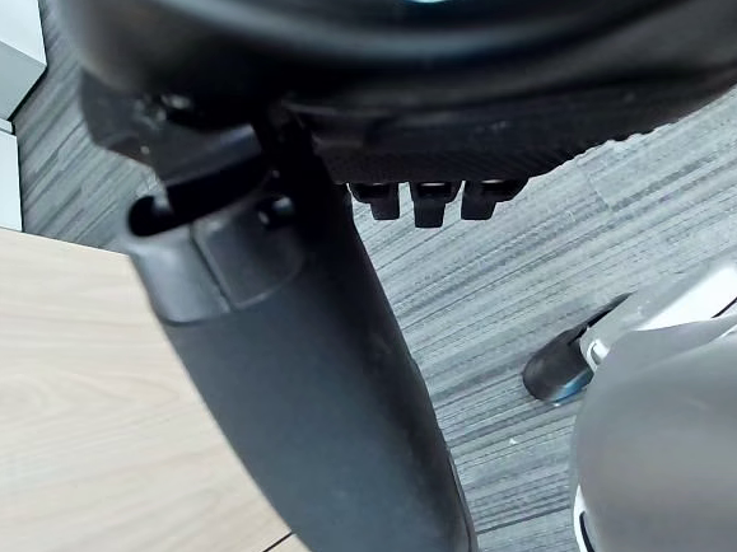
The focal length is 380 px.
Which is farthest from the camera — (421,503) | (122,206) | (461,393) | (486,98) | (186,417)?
(122,206)

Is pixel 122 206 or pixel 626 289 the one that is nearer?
pixel 626 289

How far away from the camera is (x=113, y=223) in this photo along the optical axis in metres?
1.045

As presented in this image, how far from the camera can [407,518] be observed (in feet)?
0.238

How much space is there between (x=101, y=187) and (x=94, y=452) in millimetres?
939

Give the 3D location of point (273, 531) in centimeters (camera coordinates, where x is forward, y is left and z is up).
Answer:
(53.6, 13.3, -35.6)

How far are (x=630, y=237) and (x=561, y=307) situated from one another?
5.17 inches

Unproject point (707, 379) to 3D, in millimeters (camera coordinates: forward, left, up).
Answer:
(149, -133, -41)

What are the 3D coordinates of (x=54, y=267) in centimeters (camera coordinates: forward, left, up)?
(44.3, 36.0, 0.9)

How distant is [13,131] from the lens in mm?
1363

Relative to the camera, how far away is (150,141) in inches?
2.06

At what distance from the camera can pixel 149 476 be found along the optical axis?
43.1cm

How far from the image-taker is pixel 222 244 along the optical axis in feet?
0.169

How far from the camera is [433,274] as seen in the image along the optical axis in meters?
0.645

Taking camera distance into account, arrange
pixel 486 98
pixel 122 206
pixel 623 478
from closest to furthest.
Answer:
pixel 486 98
pixel 623 478
pixel 122 206

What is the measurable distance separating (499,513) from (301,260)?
648 millimetres

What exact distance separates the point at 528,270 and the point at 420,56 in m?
0.590

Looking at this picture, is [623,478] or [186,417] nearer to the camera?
[623,478]

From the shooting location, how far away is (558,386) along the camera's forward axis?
1.716 ft

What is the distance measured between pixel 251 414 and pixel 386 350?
25 millimetres

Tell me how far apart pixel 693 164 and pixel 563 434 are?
407 mm

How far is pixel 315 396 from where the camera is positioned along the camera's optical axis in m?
0.060
